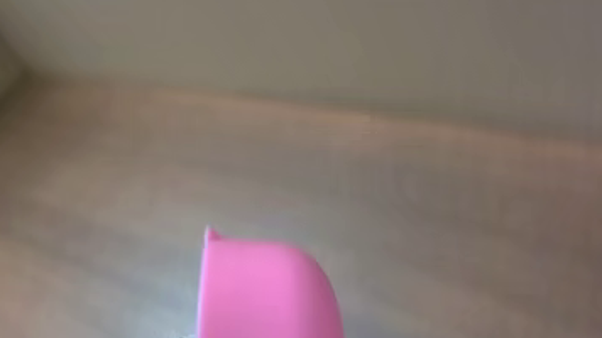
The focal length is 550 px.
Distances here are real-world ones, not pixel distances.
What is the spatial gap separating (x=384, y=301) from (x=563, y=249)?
0.109m

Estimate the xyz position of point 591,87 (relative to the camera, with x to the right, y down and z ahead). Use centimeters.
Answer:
(17.9, -5.1, 38.0)

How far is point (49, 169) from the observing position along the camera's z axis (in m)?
0.617

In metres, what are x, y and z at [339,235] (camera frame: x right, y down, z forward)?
(0.026, 0.050, 0.418)

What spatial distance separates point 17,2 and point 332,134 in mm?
500

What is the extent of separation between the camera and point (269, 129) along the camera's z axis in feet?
1.745

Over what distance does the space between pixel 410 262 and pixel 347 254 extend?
0.044 metres

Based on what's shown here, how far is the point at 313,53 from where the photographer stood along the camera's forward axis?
48.7 centimetres

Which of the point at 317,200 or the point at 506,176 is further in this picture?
the point at 317,200

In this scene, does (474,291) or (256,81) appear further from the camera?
(256,81)

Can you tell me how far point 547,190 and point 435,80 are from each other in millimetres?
112

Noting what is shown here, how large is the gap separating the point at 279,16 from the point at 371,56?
0.281 feet

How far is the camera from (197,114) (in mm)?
590

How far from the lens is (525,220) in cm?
38.1

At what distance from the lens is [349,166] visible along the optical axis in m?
0.465

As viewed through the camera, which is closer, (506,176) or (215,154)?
(506,176)

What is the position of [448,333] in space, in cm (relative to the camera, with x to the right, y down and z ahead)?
(8.5, 9.8, 34.3)

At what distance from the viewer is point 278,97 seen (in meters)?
0.560

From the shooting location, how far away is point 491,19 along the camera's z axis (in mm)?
378

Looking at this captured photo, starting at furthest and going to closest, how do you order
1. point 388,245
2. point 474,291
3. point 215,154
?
point 215,154 > point 388,245 > point 474,291

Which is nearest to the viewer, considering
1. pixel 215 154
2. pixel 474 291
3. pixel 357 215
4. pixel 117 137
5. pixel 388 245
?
pixel 474 291

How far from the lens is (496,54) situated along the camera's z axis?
0.397 metres

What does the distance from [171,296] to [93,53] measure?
0.410m
